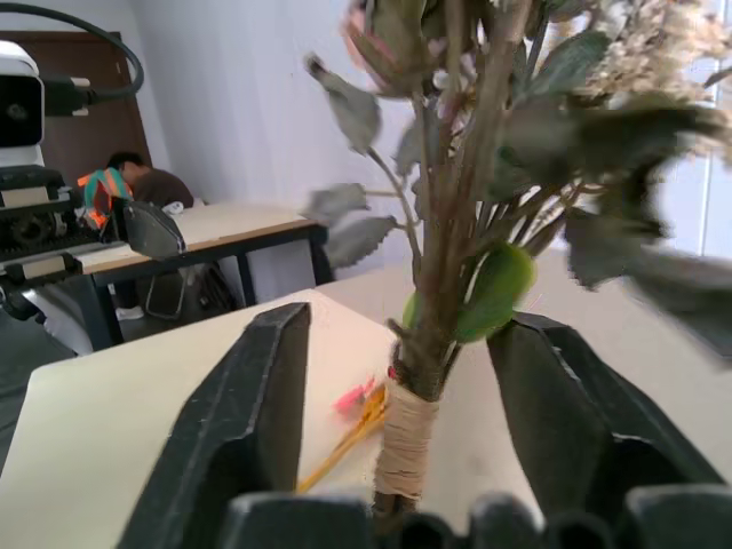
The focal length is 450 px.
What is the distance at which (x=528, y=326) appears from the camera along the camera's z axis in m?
0.091

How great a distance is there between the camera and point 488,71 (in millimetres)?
86

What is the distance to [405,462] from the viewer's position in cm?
10.8

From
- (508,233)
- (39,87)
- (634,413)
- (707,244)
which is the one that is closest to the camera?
(634,413)

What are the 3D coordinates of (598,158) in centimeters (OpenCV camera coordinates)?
(4.3, -2.1, 8.1)

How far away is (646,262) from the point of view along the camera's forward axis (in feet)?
0.253

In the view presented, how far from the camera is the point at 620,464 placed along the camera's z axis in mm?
64

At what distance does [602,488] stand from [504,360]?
3.7 cm

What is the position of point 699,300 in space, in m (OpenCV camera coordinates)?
(0.053, 0.004, 0.071)

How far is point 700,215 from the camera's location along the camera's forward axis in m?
0.585

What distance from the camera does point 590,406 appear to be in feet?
0.226

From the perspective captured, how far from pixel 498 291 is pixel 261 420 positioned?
55 mm

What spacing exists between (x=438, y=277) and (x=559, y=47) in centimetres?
4.9

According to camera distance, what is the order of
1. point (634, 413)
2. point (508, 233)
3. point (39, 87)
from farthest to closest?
point (39, 87) > point (508, 233) > point (634, 413)

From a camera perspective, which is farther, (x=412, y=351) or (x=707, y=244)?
(x=707, y=244)

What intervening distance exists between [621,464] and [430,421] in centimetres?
4.9

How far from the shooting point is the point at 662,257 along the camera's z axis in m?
0.077

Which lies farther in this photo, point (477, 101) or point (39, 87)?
point (39, 87)

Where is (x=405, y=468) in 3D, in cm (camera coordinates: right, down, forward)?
(1.1, 4.6, 10.8)

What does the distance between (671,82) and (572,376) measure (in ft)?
0.178

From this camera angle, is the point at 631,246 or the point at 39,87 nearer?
the point at 631,246

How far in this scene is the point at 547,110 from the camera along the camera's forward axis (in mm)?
82

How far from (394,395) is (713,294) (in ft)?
0.218
